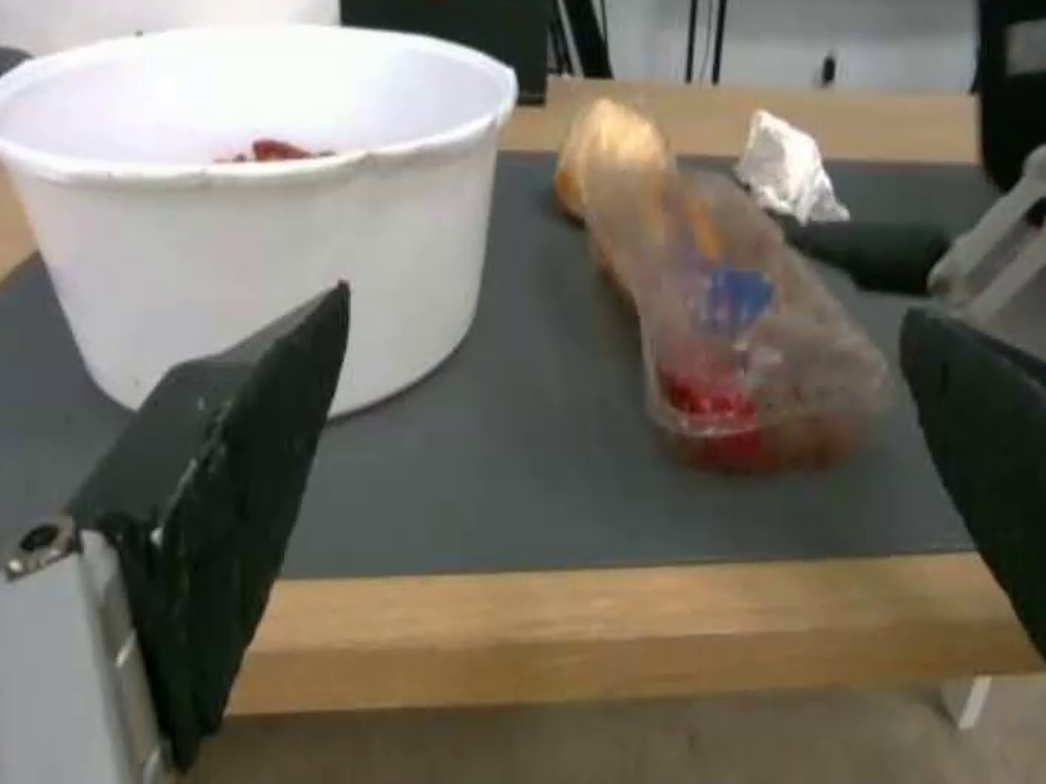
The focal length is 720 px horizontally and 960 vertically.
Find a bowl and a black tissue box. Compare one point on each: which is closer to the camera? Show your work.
Bowl: pixel (177, 248), depth ≈ 24.5 cm
Black tissue box: pixel (491, 12), depth ≈ 68.5 cm
Comparison: 24.5 < 68.5
Closer: bowl
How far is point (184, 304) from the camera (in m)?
0.257
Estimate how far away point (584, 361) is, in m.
0.349
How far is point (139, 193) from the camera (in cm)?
23.5
